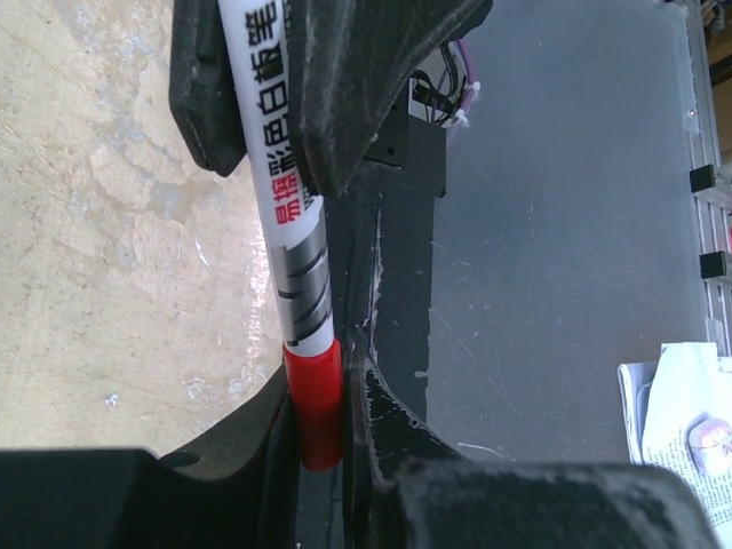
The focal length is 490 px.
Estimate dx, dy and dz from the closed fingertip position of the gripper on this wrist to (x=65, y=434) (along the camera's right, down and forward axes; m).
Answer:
(-0.148, 0.058, 0.105)

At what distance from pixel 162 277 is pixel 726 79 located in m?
2.571

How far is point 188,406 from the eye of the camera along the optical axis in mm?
285

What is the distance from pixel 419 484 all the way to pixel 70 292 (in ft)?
0.943

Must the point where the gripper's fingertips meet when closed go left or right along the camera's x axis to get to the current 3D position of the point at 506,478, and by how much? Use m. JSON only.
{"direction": "right", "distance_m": 0.020}

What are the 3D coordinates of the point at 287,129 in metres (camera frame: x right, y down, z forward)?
(-0.010, -0.018, 0.060)

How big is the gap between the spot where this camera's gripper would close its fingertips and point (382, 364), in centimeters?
20.5

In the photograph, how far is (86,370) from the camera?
10.37 inches

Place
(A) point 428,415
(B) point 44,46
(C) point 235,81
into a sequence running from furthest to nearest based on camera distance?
1. (A) point 428,415
2. (B) point 44,46
3. (C) point 235,81

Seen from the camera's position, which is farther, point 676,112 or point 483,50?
point 676,112

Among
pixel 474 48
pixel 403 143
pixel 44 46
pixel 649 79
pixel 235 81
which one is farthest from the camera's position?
pixel 649 79

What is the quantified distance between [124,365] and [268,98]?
256 mm

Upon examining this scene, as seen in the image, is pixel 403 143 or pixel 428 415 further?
pixel 403 143

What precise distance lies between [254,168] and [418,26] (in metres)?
0.032

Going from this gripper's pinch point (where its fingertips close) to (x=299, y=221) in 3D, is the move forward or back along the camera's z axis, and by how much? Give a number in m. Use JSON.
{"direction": "back", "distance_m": 0.069}

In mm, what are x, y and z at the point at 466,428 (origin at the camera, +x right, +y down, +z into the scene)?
(76, 117, 374)

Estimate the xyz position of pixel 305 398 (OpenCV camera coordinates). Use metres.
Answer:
(-0.012, 0.026, 0.101)

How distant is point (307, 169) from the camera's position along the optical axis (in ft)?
0.205

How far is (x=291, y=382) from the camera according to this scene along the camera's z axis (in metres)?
0.103

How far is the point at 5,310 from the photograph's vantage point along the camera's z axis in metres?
0.250

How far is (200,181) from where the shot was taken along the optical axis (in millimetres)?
316

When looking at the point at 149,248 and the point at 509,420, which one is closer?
the point at 149,248

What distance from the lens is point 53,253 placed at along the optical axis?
26.7 cm

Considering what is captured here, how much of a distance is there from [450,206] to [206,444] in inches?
14.00

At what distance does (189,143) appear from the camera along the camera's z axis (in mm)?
65

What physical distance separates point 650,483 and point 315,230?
0.060 metres

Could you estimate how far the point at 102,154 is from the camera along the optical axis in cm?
28.9
